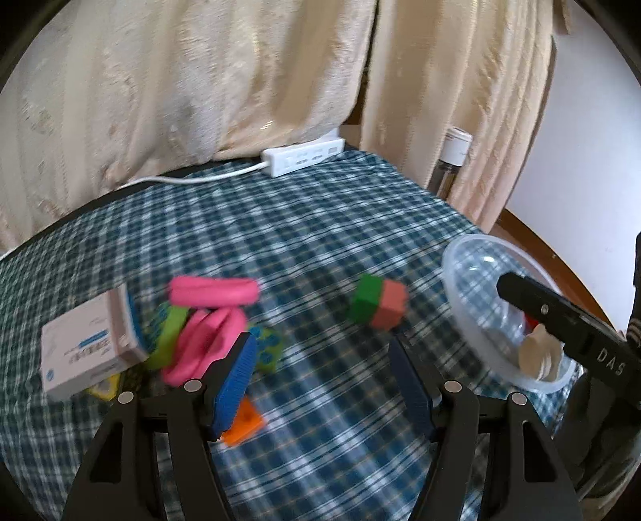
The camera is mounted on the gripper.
[request] Which one is less deep in the scene, the orange brick at column 243, row 421 or the green-and-pink block at column 377, row 301? Answer in JSON.
[reply] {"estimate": "orange brick"}
[request] Which is the far one, the white cap at column 456, row 147 or the white power strip at column 303, row 156? Answer in JSON.
[reply] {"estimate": "white cap"}
[request] is the curtain at column 200, row 80 behind the green studded brick at column 267, row 348 depth-wise
Answer in JSON.
[reply] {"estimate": true}
[request] I'd like the distance from the camera to the checked desk at column 321, row 225. Report lengths in m. A rough figure will do. Answer in JSON.
[reply] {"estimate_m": 0.31}
[request] I need to know which of the spot at pixel column 442, row 128 and the spot at pixel column 282, row 416 is farther from the camera. Answer in JSON.
[reply] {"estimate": "spot at pixel column 442, row 128"}
